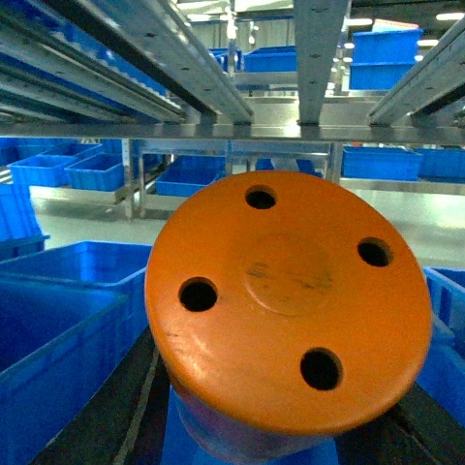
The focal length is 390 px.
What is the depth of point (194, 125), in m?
0.910
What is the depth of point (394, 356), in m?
0.064
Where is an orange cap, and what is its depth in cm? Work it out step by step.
Position in the image: (289, 310)
Endpoints: (243, 173), (333, 436)
Span in the image = √((333 − 243)² + (436 − 173)²) = 278 px
True span ≈ 4.6 cm
Depth = focal length × true span / span in the image = 390 × 4.6 / 278 = 6.5 cm
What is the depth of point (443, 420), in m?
0.067
